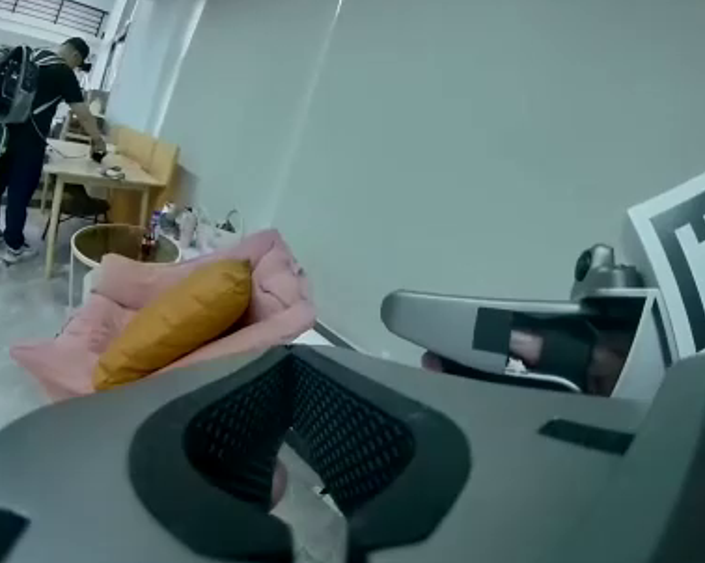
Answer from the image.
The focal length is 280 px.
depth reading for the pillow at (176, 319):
483 mm
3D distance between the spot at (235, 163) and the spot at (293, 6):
1032 mm
